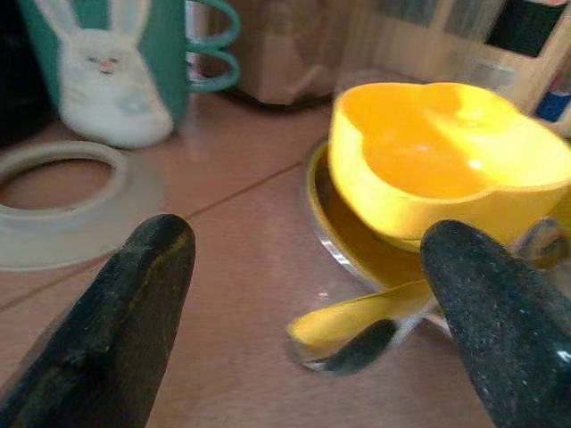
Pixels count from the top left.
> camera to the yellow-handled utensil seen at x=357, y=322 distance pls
128 mm
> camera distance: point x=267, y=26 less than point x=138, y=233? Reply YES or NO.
NO
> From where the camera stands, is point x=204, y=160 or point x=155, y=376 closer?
Point x=155, y=376
